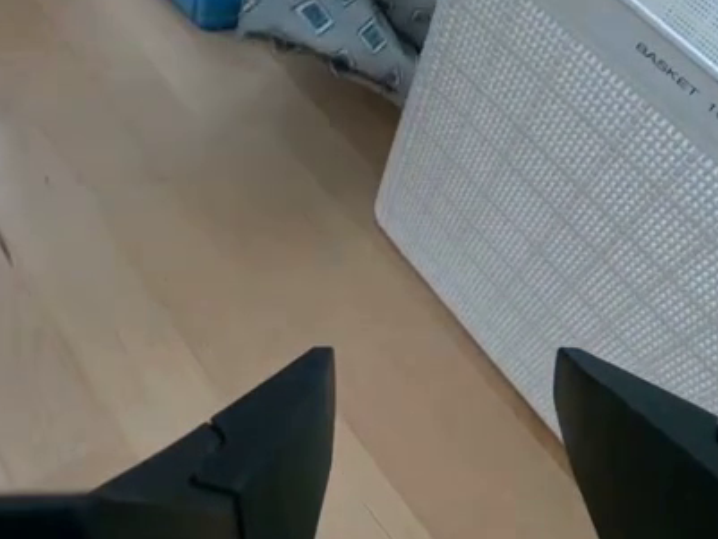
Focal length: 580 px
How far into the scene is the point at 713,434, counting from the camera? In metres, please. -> It's roughly 0.07 metres from the lens.
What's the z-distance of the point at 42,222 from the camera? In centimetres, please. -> I'd estimate 34 centimetres.
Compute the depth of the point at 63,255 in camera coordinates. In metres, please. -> Estimated at 0.33 metres.
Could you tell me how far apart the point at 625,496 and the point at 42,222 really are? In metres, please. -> Looks like 0.34 metres.
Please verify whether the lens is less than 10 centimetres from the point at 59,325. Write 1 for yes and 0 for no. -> 0
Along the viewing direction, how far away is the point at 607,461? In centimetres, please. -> Roughly 8 centimetres from the viewpoint.
